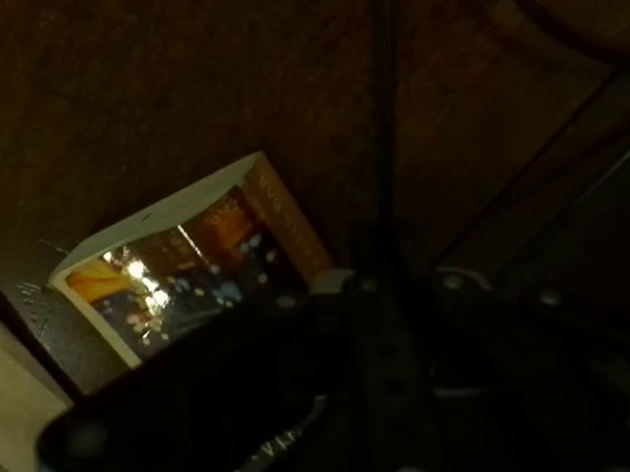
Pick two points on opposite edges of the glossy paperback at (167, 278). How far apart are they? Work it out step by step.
Physical size ≈ 11.2 cm
Opposite edges: (87, 320), (299, 210)
Size in the image = √((299 - 87)² + (320 - 210)²) = 239 px
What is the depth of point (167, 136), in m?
0.26
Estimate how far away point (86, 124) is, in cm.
26.0
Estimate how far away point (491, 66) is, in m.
0.22
